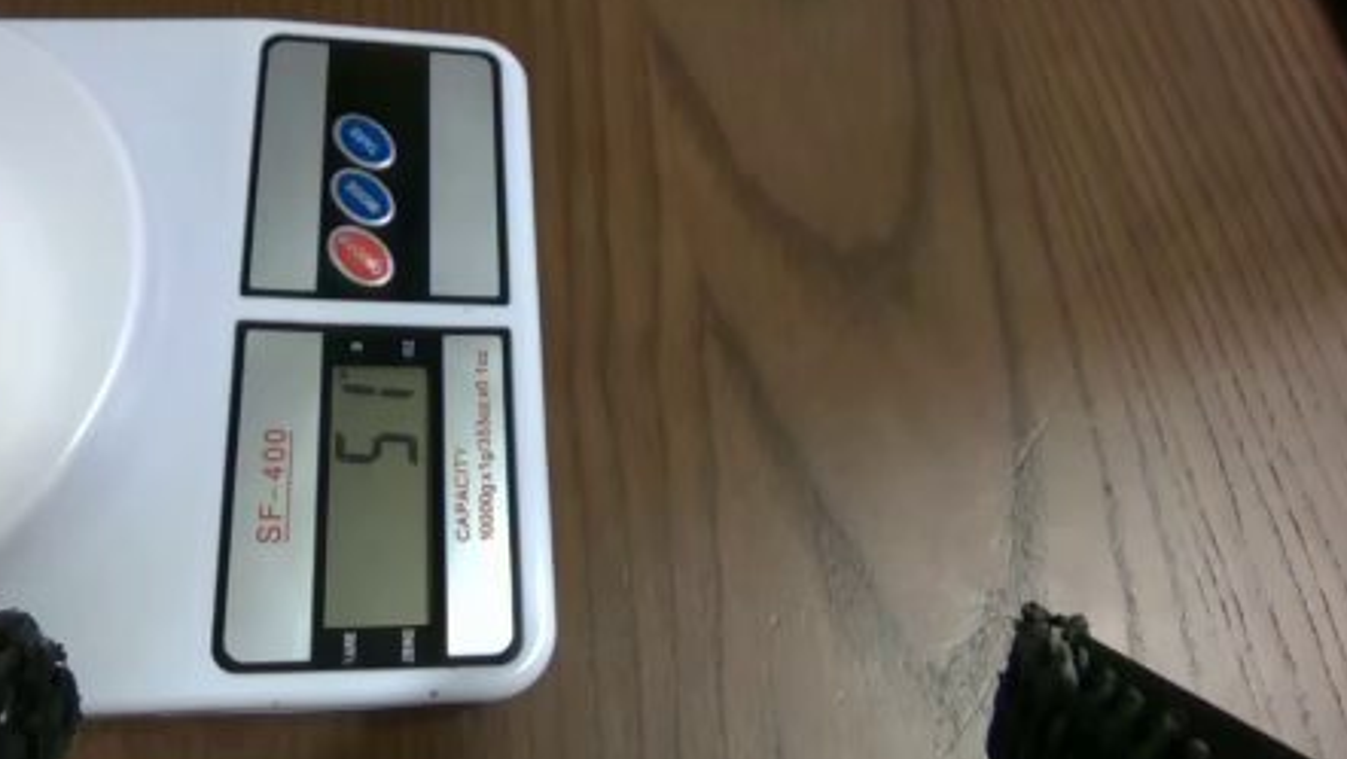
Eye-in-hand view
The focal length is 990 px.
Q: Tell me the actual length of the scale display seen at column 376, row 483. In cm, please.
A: Around 5.1 centimetres, longest side.
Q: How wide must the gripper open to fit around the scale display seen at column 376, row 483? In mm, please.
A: 20 millimetres
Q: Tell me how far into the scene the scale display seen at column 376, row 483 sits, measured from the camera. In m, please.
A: Its depth is about 0.193 metres.
